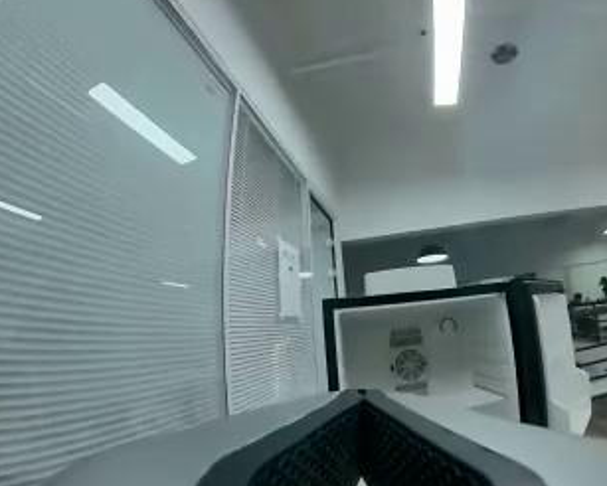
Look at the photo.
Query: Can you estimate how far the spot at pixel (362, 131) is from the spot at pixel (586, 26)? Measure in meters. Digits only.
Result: 2.73
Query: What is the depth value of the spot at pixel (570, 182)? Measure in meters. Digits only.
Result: 2.63
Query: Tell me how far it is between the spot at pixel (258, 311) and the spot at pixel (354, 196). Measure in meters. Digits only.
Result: 2.28
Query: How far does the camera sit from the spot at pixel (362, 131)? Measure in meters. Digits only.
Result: 3.51
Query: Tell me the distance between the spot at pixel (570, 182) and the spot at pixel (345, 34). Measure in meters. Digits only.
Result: 3.00
